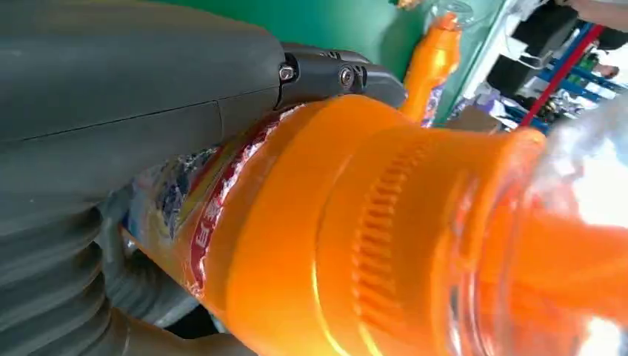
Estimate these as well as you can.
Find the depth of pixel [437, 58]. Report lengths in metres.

0.464 metres

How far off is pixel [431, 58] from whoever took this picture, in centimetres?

46.5 centimetres

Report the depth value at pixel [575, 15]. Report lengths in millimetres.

850 millimetres

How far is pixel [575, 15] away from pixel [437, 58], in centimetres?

70.0 centimetres

